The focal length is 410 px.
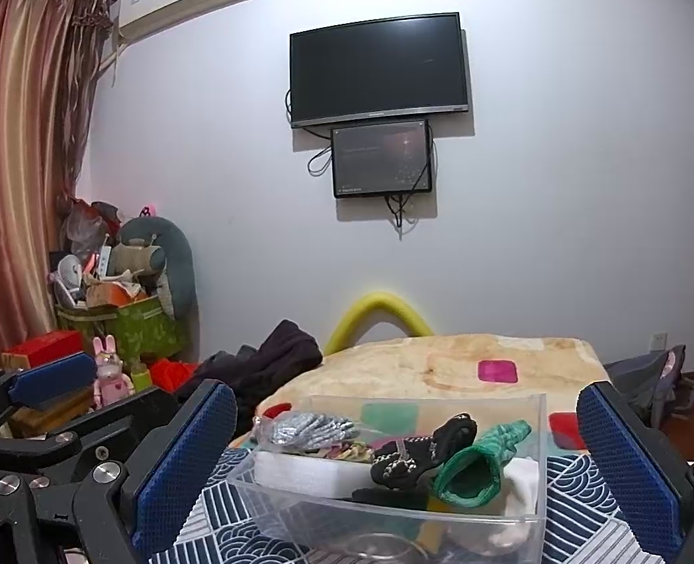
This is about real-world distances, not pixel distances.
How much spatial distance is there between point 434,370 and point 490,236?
2.919 feet

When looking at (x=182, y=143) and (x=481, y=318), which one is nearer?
(x=481, y=318)

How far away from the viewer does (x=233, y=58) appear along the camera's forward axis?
5.495 ft

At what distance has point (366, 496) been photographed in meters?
0.28

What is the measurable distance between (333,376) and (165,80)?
1812 mm

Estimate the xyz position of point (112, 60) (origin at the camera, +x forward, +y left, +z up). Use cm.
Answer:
(184.7, 142.5, 125.3)

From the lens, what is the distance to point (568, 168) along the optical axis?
1.42m

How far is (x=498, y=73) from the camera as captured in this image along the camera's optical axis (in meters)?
1.41

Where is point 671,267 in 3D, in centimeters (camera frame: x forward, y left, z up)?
(136.5, -139.6, 5.9)

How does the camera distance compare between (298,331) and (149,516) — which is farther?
(298,331)

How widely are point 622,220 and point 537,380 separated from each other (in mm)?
1078

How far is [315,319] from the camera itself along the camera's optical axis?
1.80m

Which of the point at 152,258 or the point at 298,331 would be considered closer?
the point at 298,331

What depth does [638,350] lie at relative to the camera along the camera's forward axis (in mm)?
1475

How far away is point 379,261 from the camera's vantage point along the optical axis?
5.530 ft

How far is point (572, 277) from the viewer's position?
149.7 cm

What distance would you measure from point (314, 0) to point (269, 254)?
1.18 meters
